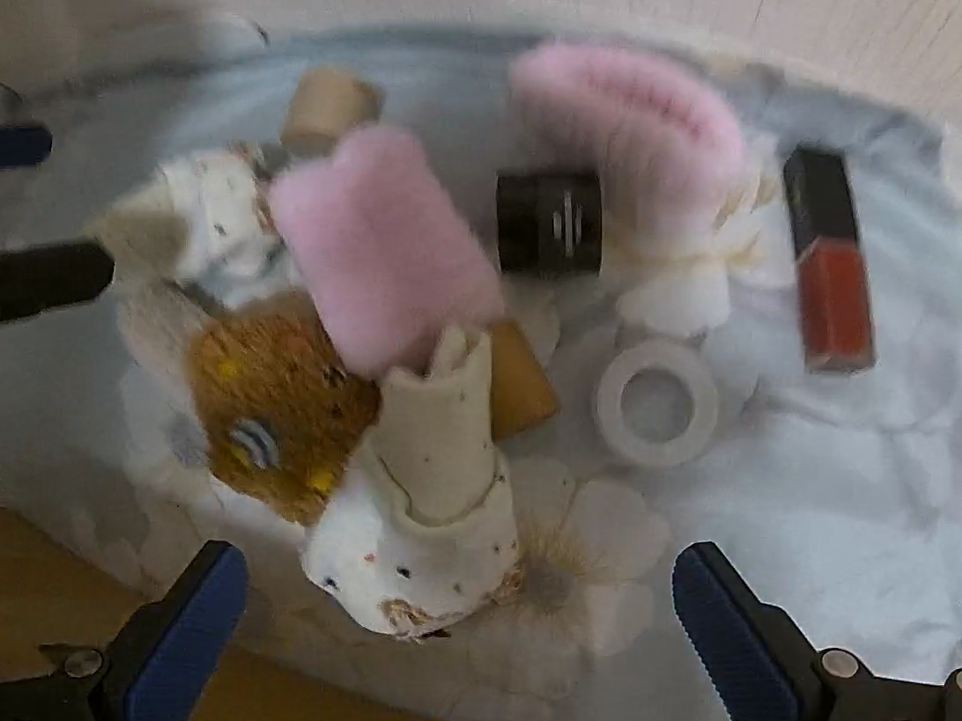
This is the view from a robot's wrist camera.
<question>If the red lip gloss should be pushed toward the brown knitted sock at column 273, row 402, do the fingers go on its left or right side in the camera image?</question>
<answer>right</answer>
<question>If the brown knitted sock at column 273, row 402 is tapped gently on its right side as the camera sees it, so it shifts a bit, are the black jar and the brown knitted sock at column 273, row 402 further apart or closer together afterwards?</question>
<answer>further apart</answer>
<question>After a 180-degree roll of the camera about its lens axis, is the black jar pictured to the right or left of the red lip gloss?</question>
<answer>right</answer>
